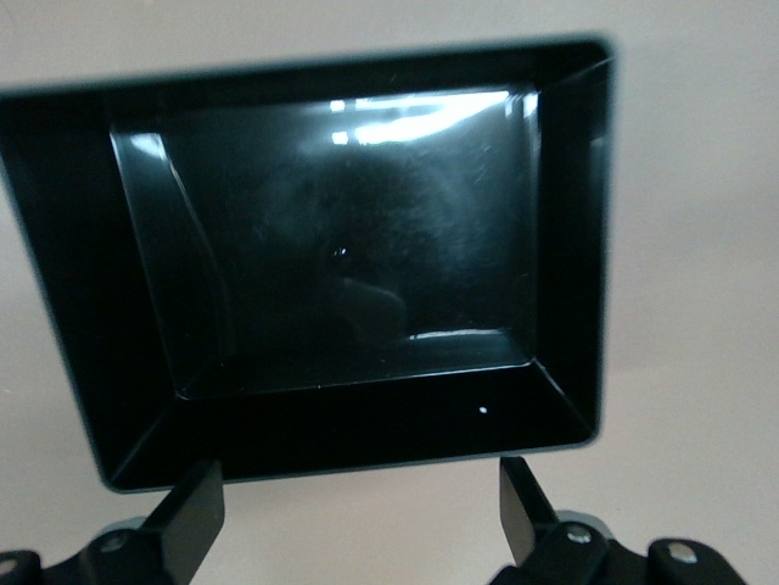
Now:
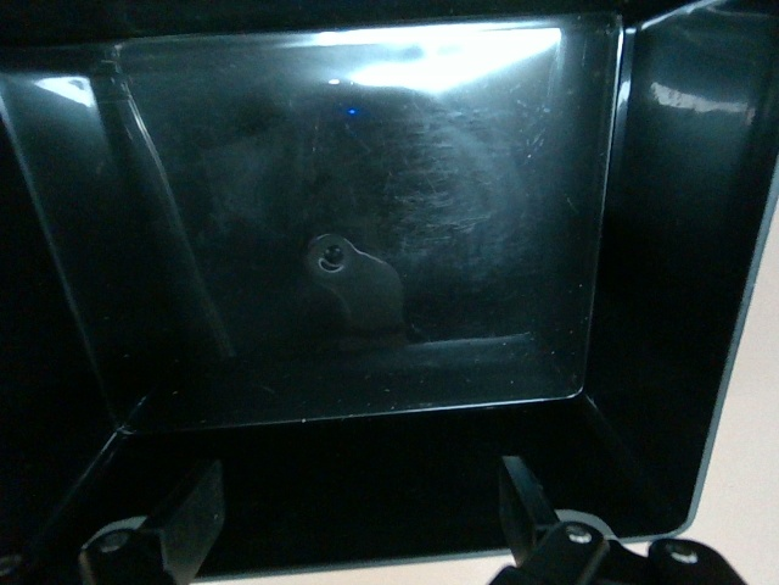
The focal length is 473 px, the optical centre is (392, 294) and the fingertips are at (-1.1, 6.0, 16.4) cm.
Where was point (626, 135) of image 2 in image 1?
[543, 163]
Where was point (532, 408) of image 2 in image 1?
[497, 373]
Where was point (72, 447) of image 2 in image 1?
[148, 402]
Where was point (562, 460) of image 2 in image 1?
[517, 404]
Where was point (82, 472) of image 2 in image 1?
[152, 424]
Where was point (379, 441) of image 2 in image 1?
[377, 398]
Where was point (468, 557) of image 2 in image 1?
[440, 462]
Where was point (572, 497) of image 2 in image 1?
[524, 426]
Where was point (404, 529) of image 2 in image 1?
[395, 447]
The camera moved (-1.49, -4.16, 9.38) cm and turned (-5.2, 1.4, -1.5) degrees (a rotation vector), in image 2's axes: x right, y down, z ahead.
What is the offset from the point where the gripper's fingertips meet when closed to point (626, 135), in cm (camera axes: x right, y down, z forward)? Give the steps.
In image 1: (543, 163)
Lens distortion: small
Corrected for the turn = (543, 163) rotated by (5.2, -1.4, 1.5) degrees = (539, 121)
Parallax in x = 539 - 626 = -87 px
Pixels from centre = 539 - 392 = 147 px
Depth = (focal length * move right - pixels from centre * move ahead) / parallax = (473 * (-1.49) - 147 * 9.38) / (-87) = (-704.77 - 1378.86) / (-87) = -2083.63 / (-87) = 23.9 cm
Right of the camera = (x - centre x) * depth / focal length = (626 - 392) * 23.9 / 473 = 11.8 cm
Down from the camera = (y - centre y) * depth / focal length = (135 - 294) * 23.9 / 473 = -8.0 cm
From the fingertips = (right, down, depth) - fingertips = (11.8, -8.0, 23.9) - (-1.1, 6.0, 16.4) = (12.9, -14.0, 7.5) cm
Between the fingers? no
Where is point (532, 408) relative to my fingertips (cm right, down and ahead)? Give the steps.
In image 1: (497, 373)
Lens distortion: small
Corrected for the turn = (497, 373) rotated by (5.2, -1.4, 1.5) degrees = (482, 332)
Parallax in y = 332 - 408 = -76 px
Pixels from centre = 332 - 294 = 38 px
Depth = (focal length * move down - pixels from centre * move ahead) / parallax = (473 * (-4.16) - 38 * 9.38) / (-76) = (-1967.68 - 356.44) / (-76) = -2324.12 / (-76) = 30.6 cm
Right of the camera = (x - centre x) * depth / focal length = (532 - 392) * 30.6 / 473 = 9.1 cm
Down from the camera = (y - centre y) * depth / focal length = (408 - 294) * 30.6 / 473 = 7.4 cm
From the fingertips = (right, down, depth) - fingertips = (9.1, 7.4, 30.6) - (-1.1, 6.0, 16.4) = (10.2, 1.4, 14.2) cm
Between the fingers? no
